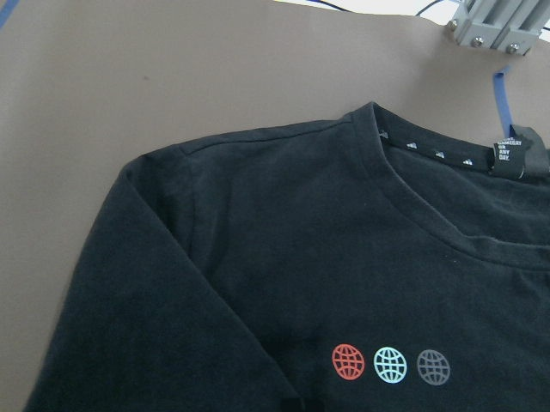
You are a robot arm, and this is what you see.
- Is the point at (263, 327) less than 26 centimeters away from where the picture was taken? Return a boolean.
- True
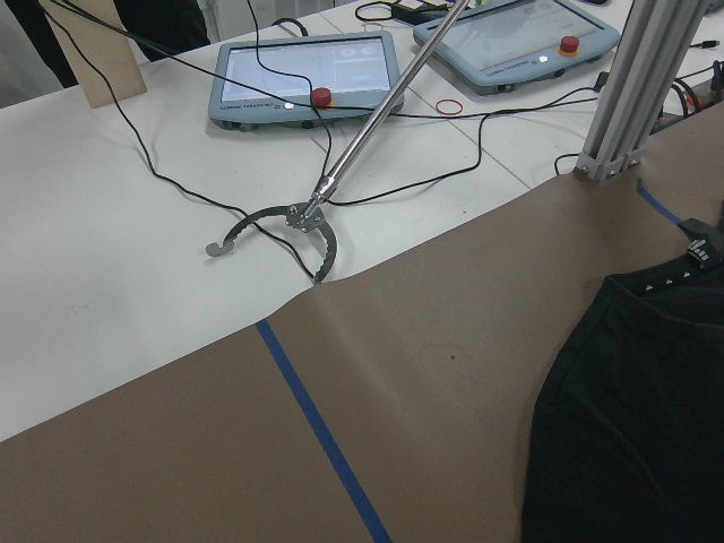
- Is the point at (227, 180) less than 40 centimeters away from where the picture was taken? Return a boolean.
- False
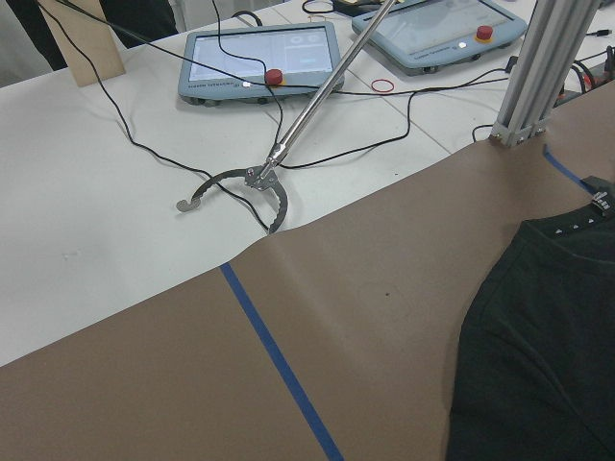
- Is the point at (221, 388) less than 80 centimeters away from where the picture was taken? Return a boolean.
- True
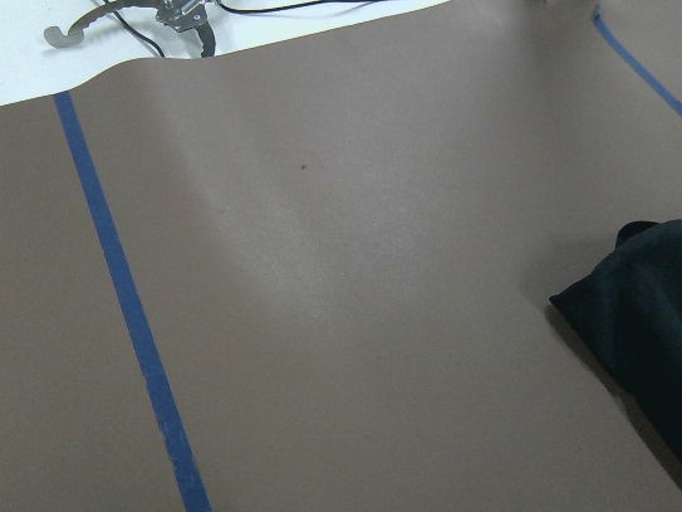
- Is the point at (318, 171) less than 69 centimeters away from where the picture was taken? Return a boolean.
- True
